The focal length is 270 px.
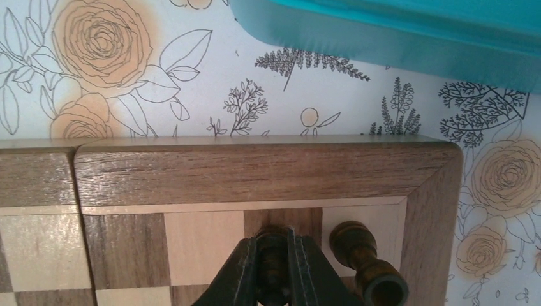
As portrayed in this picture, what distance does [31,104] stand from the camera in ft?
0.376

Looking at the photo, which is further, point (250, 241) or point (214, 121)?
point (214, 121)

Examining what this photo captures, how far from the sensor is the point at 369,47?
0.091 meters

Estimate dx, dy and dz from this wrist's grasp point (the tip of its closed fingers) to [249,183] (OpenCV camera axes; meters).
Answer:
(-0.010, -0.024, 0.005)

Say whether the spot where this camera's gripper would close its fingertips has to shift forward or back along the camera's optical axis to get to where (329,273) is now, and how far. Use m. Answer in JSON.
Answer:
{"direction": "back", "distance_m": 0.030}

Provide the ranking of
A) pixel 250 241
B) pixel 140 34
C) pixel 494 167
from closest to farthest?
pixel 250 241, pixel 140 34, pixel 494 167

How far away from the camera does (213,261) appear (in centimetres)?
10.6

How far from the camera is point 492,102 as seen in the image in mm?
125

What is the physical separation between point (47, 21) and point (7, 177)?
0.207 ft

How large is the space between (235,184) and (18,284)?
0.300 feet

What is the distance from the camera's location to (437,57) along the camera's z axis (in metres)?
0.091

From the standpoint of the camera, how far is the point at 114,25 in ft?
0.363

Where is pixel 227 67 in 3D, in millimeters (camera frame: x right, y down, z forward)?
(-19, -37, 116)

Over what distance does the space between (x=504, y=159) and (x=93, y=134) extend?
192 mm

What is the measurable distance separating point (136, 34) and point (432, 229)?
0.472 ft

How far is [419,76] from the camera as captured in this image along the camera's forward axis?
121 millimetres

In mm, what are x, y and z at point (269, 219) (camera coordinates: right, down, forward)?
(-1, 24, 104)

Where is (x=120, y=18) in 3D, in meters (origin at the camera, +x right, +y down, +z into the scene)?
(-0.061, -0.056, 0.110)

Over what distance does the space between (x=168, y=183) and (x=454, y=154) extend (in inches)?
4.23

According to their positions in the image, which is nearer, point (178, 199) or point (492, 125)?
point (178, 199)

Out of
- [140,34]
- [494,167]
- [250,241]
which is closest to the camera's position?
[250,241]

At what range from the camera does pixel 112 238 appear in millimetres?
102

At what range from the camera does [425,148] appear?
0.103m

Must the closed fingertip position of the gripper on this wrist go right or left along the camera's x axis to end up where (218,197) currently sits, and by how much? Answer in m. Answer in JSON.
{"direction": "left", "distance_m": 0.022}

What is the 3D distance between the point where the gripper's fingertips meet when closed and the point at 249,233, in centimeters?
1.4

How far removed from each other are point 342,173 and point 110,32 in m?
0.109

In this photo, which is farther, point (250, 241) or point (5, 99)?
point (5, 99)
